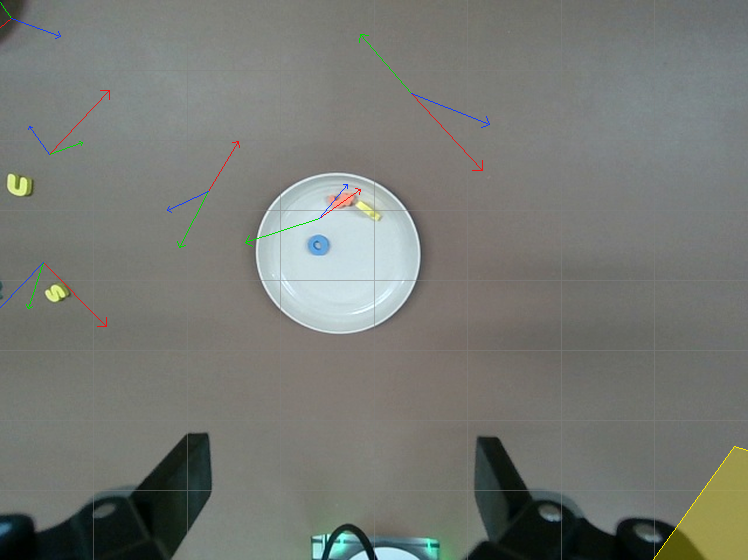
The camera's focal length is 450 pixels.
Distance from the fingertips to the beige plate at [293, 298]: 0.428 m.
